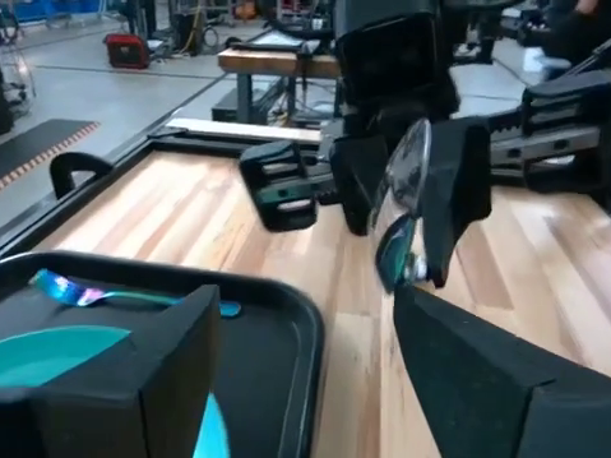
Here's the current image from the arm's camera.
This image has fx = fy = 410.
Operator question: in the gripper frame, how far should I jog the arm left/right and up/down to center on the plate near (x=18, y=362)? The sideways and vertical offset from the gripper's axis to the plate near (x=18, y=362) is 21.0 centimetres to the left and 14.9 centimetres down.
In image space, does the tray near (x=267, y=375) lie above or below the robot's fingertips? In the picture, the tray near (x=267, y=375) is below the robot's fingertips.
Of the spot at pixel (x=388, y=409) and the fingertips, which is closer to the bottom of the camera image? The spot at pixel (x=388, y=409) is closer to the bottom edge than the fingertips.
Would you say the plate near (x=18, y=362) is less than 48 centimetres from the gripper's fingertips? yes
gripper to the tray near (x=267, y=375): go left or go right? Relative to the gripper, the tray near (x=267, y=375) is on the left.
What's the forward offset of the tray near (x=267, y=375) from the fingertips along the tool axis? Projected onto the approach axis, the distance from the fingertips to the tray near (x=267, y=375) comes to 18.6 centimetres.
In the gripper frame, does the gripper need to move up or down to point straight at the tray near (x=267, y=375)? To aim directly at the tray near (x=267, y=375), the end effector must shift, in its own frame, down.
